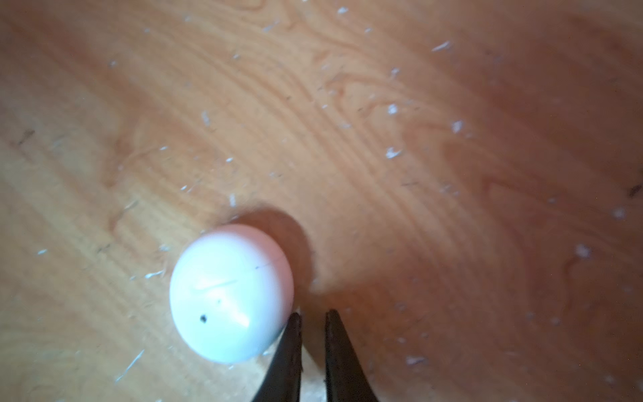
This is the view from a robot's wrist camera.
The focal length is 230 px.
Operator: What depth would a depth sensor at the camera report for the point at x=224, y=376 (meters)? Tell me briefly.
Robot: Approximately 0.104 meters.
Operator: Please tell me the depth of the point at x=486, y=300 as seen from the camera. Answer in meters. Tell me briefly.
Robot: Estimated at 0.090 meters.
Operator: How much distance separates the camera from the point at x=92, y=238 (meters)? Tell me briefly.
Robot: 0.117 meters.
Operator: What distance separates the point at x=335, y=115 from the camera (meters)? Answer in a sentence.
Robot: The depth is 0.101 meters.
